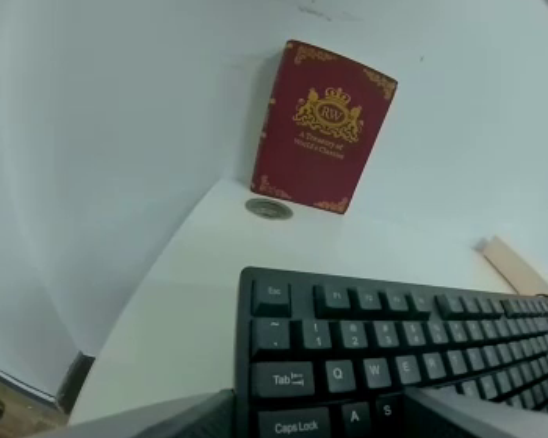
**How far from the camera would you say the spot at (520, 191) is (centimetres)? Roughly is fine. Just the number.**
37

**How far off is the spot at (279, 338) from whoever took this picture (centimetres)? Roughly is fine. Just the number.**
10

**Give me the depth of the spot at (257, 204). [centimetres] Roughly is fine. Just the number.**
35

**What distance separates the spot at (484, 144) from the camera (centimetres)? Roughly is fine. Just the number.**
35

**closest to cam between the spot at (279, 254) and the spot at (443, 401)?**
spot at (443, 401)

